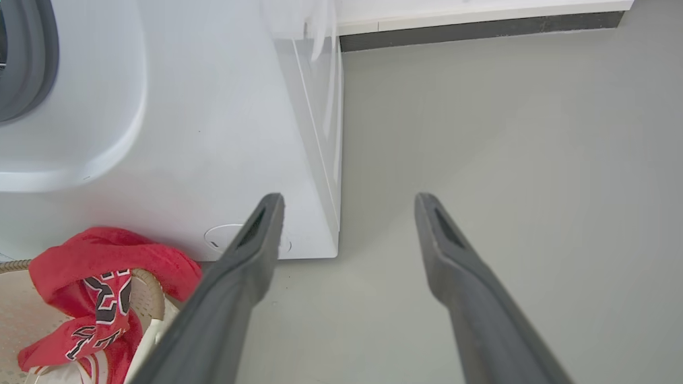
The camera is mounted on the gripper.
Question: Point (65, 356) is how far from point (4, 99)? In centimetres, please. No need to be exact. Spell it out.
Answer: Thirty-one centimetres

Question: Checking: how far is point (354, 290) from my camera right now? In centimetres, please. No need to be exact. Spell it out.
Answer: Forty-nine centimetres

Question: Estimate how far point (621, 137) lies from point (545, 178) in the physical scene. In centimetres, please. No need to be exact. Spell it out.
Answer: Eighteen centimetres

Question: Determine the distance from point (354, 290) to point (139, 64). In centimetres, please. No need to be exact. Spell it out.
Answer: Thirty-eight centimetres

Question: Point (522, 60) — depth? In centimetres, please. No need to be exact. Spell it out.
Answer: Seventy-four centimetres

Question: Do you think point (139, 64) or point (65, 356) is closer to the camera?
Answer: Point (139, 64)

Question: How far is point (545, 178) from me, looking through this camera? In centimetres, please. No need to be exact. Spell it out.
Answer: Fifty-five centimetres

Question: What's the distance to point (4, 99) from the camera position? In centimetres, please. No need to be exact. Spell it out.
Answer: Twenty-eight centimetres

